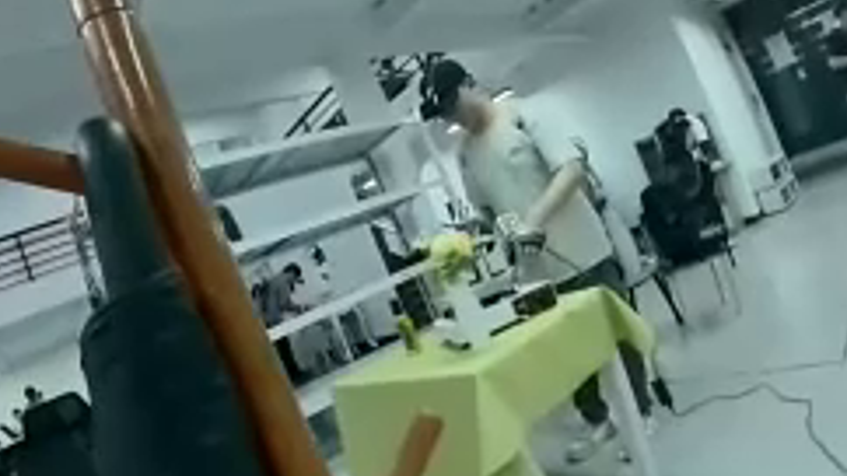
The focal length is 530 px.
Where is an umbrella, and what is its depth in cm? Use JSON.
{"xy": [162, 404], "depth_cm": 17.9}
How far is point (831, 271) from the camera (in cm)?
249.4
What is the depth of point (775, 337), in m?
2.156
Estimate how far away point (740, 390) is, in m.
1.913
